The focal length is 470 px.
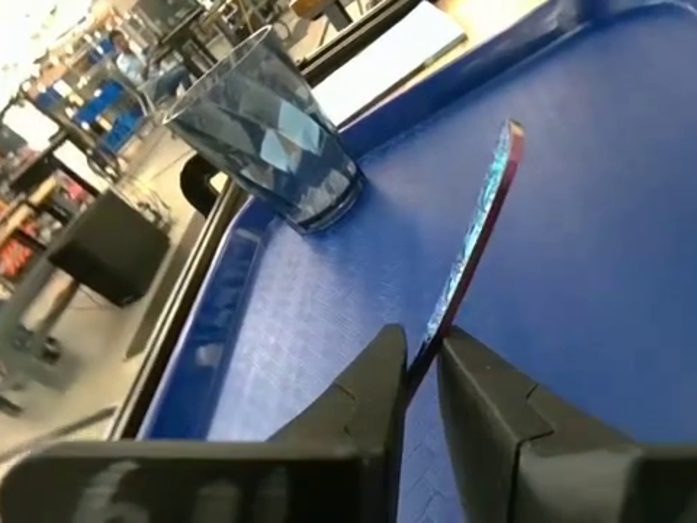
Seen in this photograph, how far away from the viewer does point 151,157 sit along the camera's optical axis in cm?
536.4

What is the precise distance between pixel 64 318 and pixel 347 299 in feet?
13.671

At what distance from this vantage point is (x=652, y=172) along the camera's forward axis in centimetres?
18.6

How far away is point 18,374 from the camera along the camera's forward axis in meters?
2.950

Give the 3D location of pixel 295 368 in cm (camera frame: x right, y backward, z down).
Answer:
(-2.7, -25.0, 5.6)

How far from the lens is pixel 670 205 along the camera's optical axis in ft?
0.559

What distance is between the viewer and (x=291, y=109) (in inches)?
11.32

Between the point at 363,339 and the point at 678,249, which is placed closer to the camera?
the point at 678,249

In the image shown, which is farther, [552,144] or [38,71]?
[38,71]

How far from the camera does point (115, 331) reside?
303.8 cm

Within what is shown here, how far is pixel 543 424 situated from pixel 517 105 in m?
0.265

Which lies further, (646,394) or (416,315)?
(416,315)

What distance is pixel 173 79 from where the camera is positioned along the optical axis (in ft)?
16.831

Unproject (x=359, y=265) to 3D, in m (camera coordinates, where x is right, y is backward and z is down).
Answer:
(0.007, -0.276, 0.002)

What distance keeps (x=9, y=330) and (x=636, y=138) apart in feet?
11.353

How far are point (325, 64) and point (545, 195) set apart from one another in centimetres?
44.2

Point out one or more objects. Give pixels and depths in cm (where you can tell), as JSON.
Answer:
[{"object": "slim teal-green plastic fork", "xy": [474, 238]}, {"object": "tray floor", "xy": [670, 262], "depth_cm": 15.6}, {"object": "small translucent dark-blue tumbler", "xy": [270, 131], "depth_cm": 28.7}]

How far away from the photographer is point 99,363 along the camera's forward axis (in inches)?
111.60
